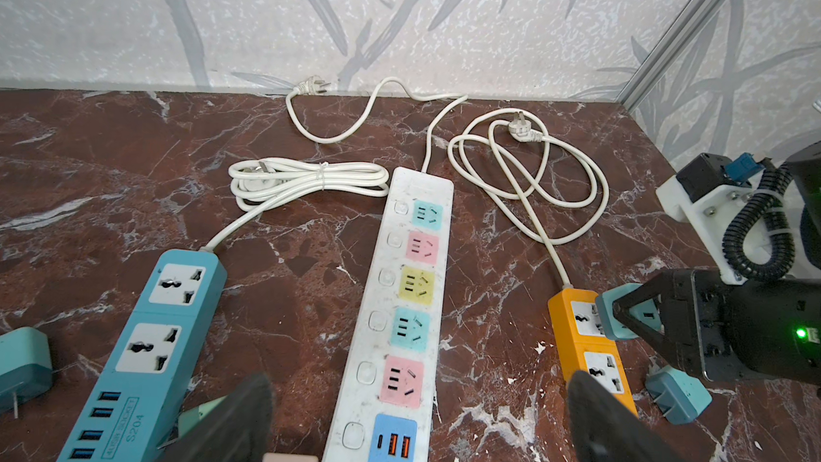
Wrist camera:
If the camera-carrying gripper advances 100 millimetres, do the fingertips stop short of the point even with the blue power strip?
no
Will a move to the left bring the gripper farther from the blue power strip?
no
